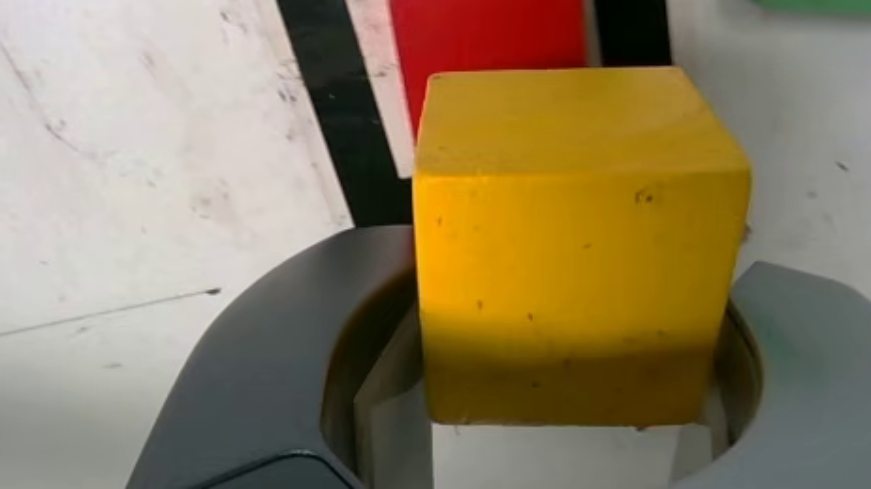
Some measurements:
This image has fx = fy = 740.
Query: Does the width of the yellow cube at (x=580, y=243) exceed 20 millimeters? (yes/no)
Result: Yes
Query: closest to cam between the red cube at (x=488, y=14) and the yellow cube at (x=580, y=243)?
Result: The yellow cube
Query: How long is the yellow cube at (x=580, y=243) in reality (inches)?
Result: 2.1 inches
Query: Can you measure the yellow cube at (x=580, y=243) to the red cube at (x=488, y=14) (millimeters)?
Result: 89 millimeters
